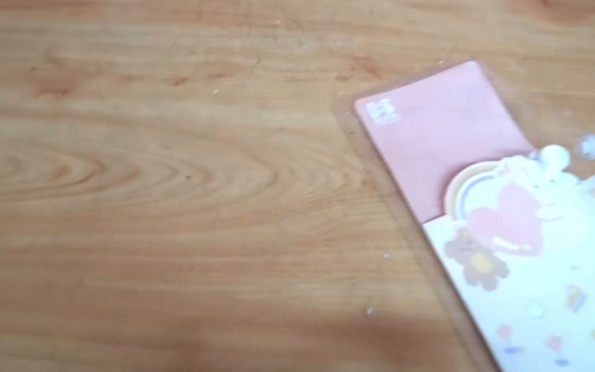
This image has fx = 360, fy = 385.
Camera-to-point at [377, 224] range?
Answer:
Around 161mm.
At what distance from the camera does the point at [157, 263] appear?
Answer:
Looks like 156mm.
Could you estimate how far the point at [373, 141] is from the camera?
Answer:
Approximately 189mm.
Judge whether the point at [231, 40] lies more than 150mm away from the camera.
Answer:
yes
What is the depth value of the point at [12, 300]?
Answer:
The depth is 150mm.
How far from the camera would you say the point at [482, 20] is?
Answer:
Somewhere near 250mm.
